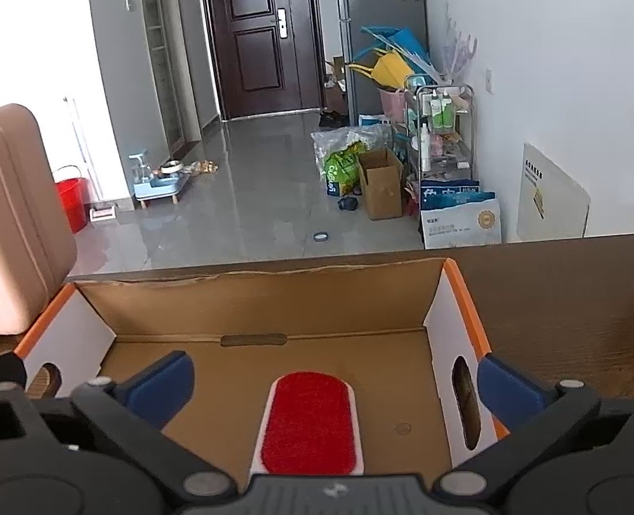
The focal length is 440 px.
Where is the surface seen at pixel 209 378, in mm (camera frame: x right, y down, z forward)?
(-87, 97, 335)

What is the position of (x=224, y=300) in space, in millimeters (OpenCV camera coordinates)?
(-75, 35, 350)

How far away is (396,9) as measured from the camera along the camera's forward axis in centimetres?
240.8

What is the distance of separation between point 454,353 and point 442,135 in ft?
5.382

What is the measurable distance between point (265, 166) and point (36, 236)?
110.14 inches

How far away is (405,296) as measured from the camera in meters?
0.337

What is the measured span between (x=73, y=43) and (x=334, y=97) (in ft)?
8.196

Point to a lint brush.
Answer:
(310, 424)

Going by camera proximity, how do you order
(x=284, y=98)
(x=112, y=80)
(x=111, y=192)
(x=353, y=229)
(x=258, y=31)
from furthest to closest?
1. (x=284, y=98)
2. (x=258, y=31)
3. (x=111, y=192)
4. (x=112, y=80)
5. (x=353, y=229)

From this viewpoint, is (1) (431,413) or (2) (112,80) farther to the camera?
(2) (112,80)

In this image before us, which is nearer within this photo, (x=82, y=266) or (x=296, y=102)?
(x=82, y=266)

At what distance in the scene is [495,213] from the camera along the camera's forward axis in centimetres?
150.0

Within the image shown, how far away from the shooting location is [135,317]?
1.201 feet

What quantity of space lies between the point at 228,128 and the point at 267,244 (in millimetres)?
2526

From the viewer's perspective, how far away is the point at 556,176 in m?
1.037

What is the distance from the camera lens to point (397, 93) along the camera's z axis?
2.291 m

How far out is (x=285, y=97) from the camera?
439.9 cm

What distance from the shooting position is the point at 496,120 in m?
1.486
